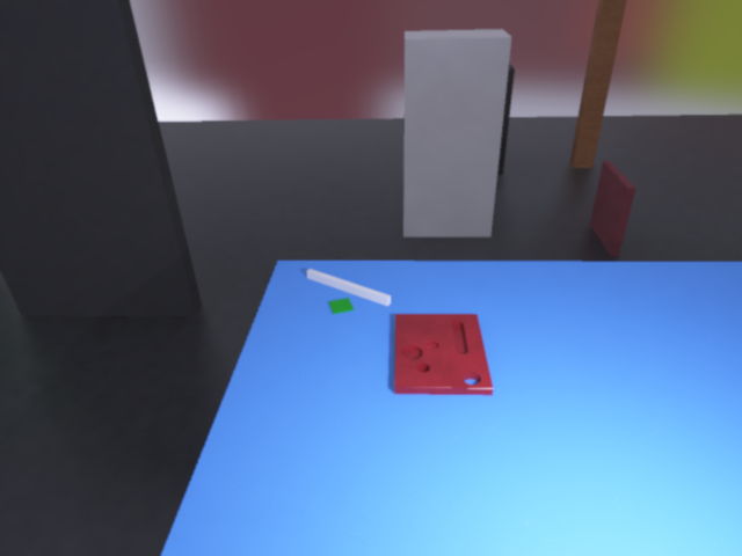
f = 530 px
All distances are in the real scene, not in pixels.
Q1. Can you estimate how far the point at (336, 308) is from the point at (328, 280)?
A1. 4.0 inches.

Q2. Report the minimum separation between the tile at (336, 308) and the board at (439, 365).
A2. 3.7 inches.

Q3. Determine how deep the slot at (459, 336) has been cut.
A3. 0.4 inches.

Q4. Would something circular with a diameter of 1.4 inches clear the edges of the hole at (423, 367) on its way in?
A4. No.

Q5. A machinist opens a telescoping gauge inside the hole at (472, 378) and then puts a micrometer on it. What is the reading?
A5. 1.2 inches.

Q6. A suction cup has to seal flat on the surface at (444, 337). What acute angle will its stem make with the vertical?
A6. 0 deg.

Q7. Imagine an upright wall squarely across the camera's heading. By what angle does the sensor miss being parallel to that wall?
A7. 32 deg.

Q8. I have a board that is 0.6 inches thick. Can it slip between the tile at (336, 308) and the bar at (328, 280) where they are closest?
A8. Yes.

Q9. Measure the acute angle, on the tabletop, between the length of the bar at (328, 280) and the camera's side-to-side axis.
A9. 33 deg.

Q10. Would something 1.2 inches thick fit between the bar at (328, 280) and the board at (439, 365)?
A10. Yes.

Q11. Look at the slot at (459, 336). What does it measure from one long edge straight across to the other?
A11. 0.9 inches.

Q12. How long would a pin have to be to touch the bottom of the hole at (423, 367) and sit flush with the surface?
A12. 0.5 inches.

